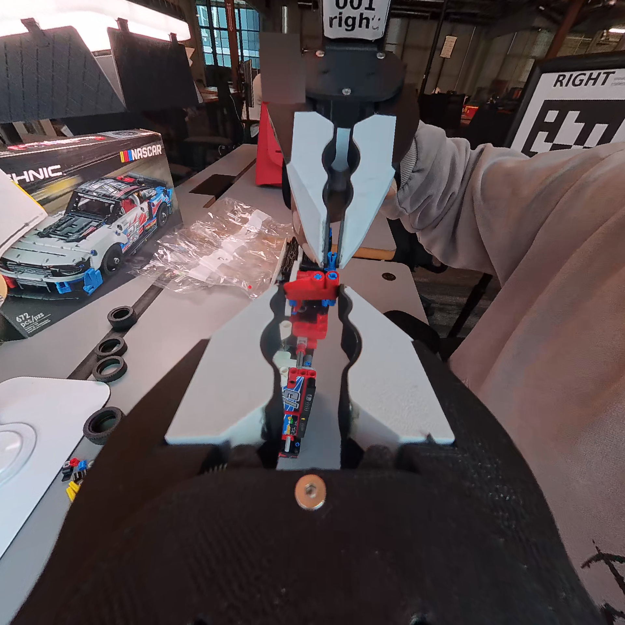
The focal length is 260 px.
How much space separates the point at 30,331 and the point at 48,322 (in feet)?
0.093

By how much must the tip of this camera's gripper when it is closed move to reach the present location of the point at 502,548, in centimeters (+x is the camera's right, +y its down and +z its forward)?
(3.1, 5.3, -10.9)

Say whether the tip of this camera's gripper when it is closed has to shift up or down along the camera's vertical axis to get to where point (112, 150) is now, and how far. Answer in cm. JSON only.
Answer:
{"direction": "up", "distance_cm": 27.6}

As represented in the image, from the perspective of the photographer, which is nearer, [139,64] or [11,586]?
[11,586]

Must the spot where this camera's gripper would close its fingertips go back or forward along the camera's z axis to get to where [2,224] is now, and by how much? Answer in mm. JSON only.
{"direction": "forward", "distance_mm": 200}

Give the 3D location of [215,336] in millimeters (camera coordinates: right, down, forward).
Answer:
(-35, 9, 95)

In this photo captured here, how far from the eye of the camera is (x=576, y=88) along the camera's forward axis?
0.528m

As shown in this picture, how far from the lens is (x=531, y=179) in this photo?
0.295m

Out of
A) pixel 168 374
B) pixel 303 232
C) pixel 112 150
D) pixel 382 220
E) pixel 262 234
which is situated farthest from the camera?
pixel 382 220

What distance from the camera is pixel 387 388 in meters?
0.076

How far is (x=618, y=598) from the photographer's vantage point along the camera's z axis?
0.192 m

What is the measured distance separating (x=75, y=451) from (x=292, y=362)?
0.326 meters

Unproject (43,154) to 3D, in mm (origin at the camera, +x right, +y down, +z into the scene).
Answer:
(-402, -237, 392)

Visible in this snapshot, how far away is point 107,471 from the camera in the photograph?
56 millimetres

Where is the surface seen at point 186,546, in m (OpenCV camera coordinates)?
(-0.021, 0.039, 0.043)

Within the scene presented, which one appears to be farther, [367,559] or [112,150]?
[112,150]

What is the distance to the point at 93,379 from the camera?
15.95 inches

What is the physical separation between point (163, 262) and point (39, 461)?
0.393m

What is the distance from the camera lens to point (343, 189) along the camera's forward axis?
0.207 meters

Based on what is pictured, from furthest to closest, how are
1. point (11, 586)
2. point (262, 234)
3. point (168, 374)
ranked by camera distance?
point (262, 234), point (11, 586), point (168, 374)

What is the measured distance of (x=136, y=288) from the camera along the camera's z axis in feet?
1.878

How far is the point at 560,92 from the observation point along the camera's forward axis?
54.9cm

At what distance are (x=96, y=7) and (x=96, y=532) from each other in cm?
43.7

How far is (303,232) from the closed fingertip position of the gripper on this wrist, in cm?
3.4

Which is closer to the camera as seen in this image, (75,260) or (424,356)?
(424,356)

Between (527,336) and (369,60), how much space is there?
0.309 m

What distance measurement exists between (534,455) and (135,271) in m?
0.730
